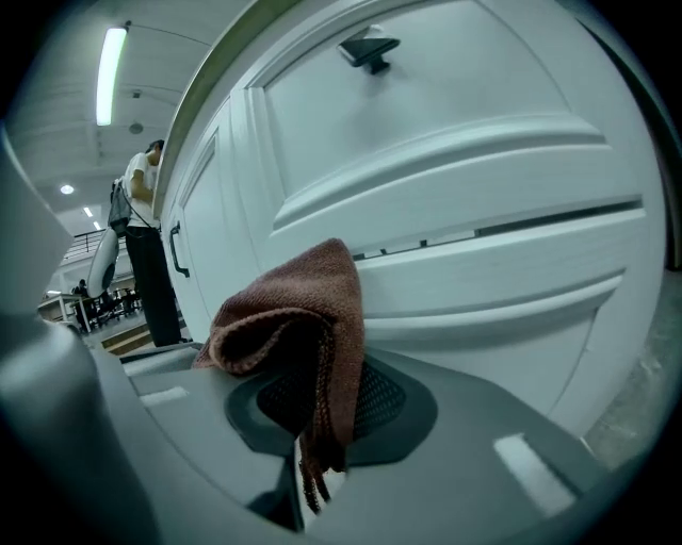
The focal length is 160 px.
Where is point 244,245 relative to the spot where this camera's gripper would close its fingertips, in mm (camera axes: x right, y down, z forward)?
(-86, -74, 35)

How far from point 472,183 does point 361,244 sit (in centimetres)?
6.2

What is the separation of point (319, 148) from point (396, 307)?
0.108 meters

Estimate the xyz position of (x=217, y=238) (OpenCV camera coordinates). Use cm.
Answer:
(-15.8, -3.6, 17.6)

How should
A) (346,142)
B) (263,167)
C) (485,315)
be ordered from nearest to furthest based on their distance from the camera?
(485,315), (346,142), (263,167)

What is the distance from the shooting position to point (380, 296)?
0.278ft

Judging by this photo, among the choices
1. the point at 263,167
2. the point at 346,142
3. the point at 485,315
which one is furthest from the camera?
the point at 263,167

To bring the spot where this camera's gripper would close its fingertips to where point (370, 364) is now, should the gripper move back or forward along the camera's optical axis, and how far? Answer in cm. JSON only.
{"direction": "back", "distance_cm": 3.1}

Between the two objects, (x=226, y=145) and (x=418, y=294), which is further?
(x=226, y=145)

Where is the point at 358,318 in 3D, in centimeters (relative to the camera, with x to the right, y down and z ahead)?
(1.0, 2.8, 8.5)

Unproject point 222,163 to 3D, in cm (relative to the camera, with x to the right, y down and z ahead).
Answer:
(-13.3, -11.6, 13.7)

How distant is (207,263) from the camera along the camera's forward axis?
0.694 feet

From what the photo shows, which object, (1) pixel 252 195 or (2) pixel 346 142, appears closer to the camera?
(2) pixel 346 142

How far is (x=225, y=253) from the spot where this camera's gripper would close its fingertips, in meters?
0.164

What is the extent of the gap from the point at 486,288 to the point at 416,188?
57 mm

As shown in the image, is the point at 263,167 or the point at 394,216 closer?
the point at 394,216

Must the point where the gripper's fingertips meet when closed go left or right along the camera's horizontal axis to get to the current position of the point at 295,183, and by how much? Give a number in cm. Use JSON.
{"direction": "left", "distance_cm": 2.5}

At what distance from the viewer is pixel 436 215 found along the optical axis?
0.216 feet

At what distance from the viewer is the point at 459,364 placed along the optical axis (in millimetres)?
77

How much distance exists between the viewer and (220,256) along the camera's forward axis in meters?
0.181

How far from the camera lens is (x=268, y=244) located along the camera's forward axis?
123 millimetres

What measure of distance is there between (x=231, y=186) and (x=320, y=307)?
153 mm

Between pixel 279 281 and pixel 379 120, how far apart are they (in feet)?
0.352

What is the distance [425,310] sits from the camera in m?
0.075

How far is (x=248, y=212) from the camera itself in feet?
0.419

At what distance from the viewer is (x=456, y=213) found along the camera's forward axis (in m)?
0.061

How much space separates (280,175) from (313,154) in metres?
0.031
